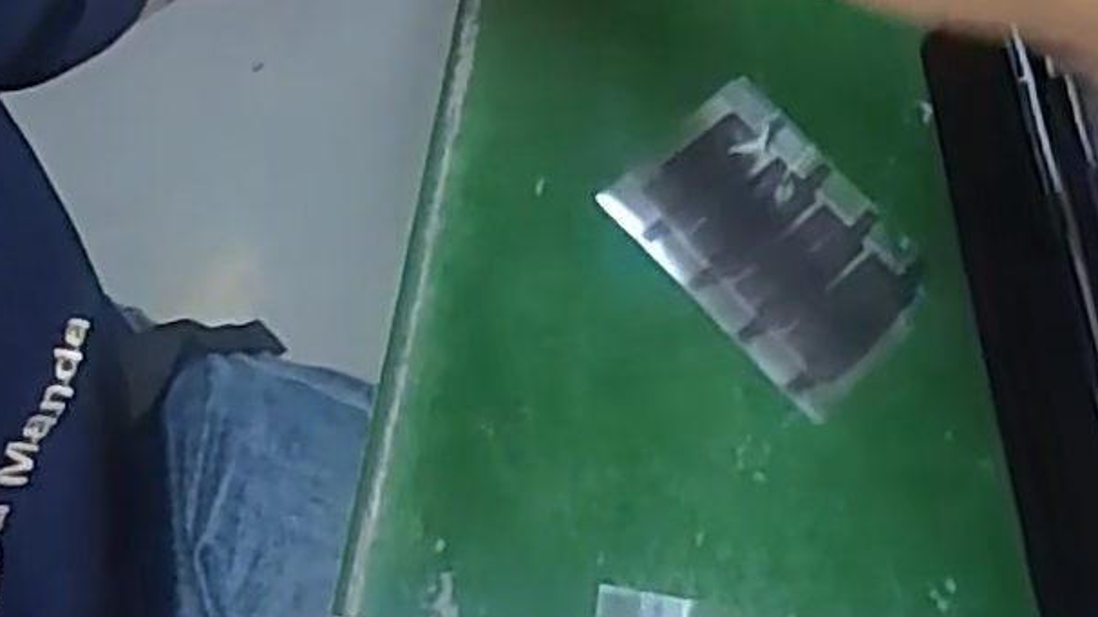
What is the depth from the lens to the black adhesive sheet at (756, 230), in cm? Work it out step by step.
Opposite edges: (671, 143), (880, 356)
True size across the line of sight ≈ 9.3 cm
Apparent size = √((880 − 671)² + (356 − 143)²) = 298 px
Focal length ≈ 1150 px
Depth = focal length × true size ÷ apparent size = 1150 × 9.3 ÷ 298 = 35.9 cm
